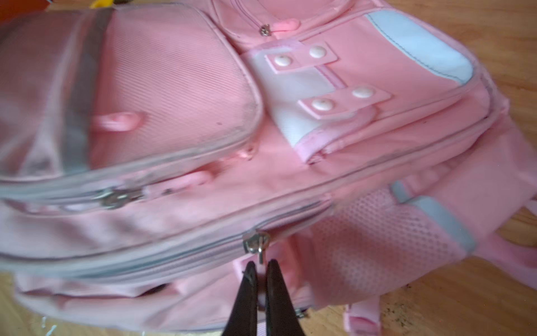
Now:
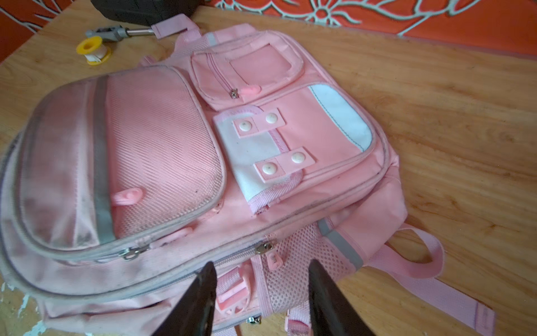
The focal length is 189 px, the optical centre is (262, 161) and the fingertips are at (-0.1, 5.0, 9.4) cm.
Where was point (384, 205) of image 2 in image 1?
[505, 164]
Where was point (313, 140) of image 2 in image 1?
[379, 76]
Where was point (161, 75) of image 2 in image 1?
[176, 11]
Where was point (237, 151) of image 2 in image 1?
[275, 86]
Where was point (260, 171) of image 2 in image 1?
[310, 107]
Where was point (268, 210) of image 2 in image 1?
[325, 160]
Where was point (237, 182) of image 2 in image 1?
[276, 123]
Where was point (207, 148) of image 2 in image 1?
[235, 75]
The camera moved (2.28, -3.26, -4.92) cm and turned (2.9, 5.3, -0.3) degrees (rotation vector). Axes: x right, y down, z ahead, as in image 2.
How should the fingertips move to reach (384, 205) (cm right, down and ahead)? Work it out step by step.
In image 1: (505, 164)
Lens distortion: small
Corrected for the turn = (505, 164) rotated by (-2.9, -5.3, 0.3) degrees = (464, 174)
Disparity in x = 464 − 384 = 80 px
Pixels from centre = 464 − 262 = 202 px
Depth = (focal length × move right − pixels from centre × move ahead) / disparity = (189 × 2.28 − 202 × (-4.92)) / 80 = (430.92 − (-993.84)) / 80 = 1424.76 / 80 = 17.8 cm
Right of the camera ≈ 11.7 cm
Down from the camera ≈ 3.9 cm
Offset = (right, down, depth) − fingertips = (11.7, 3.9, 17.8) − (-0.1, 5.0, 9.4) = (11.8, -1.1, 8.4) cm
Between the fingers? no
